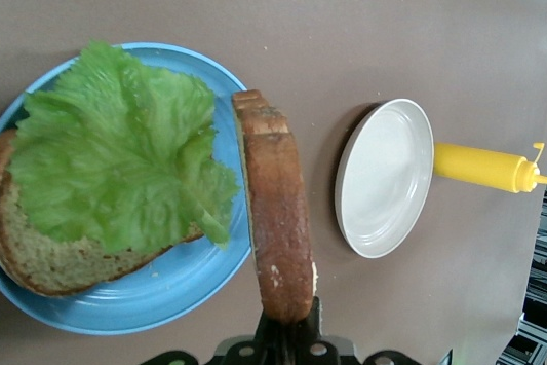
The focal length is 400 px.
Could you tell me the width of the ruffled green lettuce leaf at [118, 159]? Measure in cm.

Probably around 10.5 centimetres.

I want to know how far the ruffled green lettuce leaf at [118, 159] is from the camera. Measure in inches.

Roughly 7.7 inches from the viewpoint.

